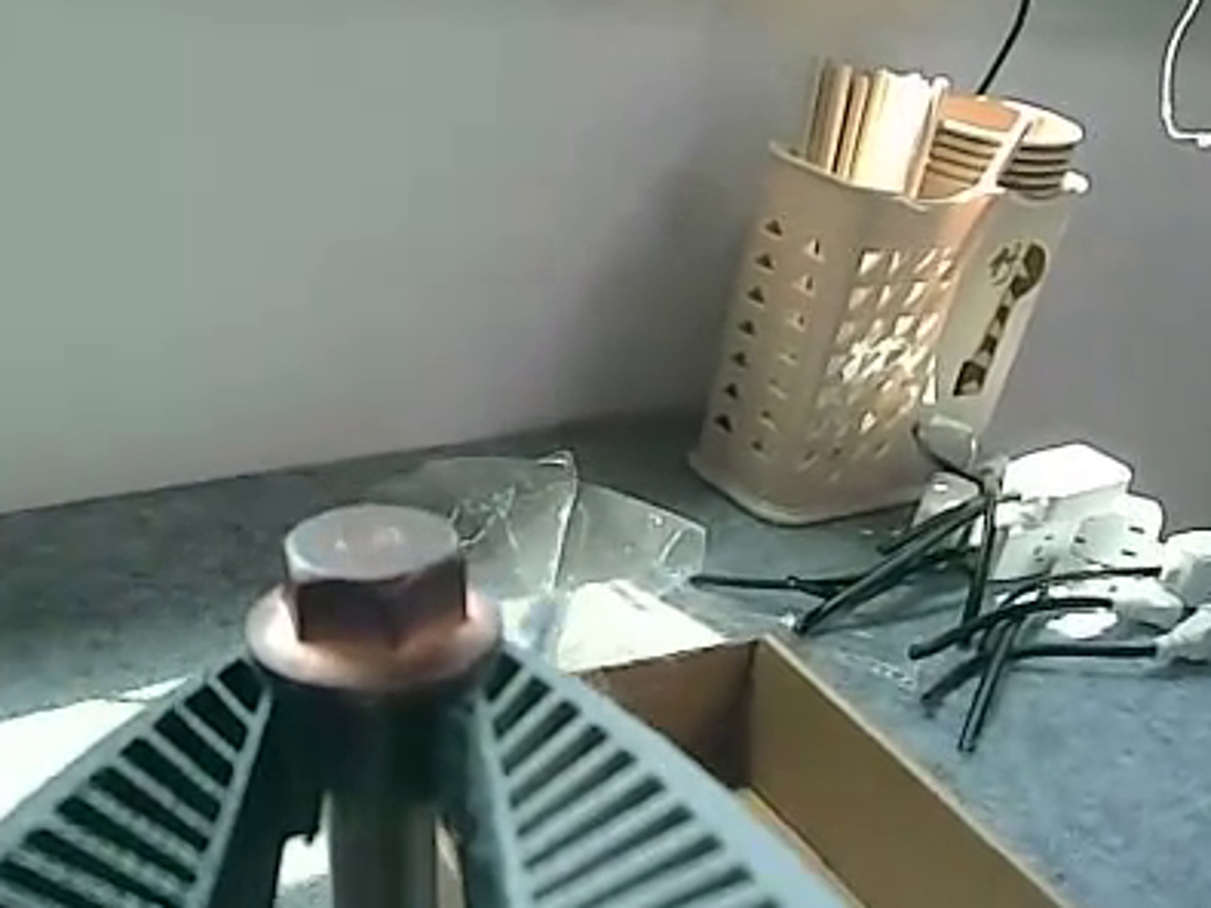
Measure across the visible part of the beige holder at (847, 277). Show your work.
Real size ≈ 15.5 cm
Edges: (791, 522), (878, 190)
Size in pixels = √((878 − 791)² + (522 − 190)²) = 343 px
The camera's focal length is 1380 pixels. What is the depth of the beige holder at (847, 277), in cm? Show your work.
Distance from the camera = focal length × real size / size in pixels = 1380 × 15.5 / 343 = 62.4 cm
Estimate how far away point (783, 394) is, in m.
0.61
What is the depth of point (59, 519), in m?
0.54
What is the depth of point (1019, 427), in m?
0.88
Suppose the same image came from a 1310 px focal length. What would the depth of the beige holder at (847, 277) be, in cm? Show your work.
Distance from the camera = focal length × real size / size in pixels = 1310 × 15.5 / 343 = 59.2 cm
